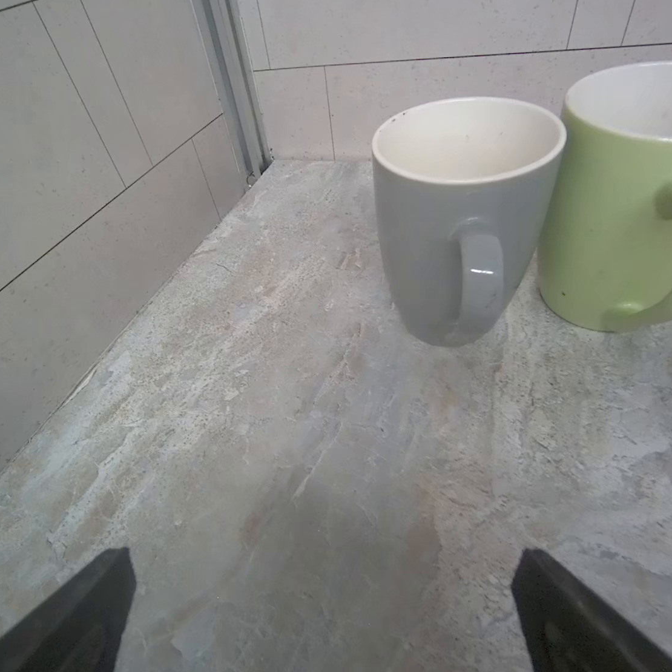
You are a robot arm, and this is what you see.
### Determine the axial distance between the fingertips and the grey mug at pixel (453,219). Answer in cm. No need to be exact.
10 centimetres

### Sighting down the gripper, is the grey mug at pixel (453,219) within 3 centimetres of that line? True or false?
false

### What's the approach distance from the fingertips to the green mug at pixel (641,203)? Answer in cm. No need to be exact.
11 centimetres

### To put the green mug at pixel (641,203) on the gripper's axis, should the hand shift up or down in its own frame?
up

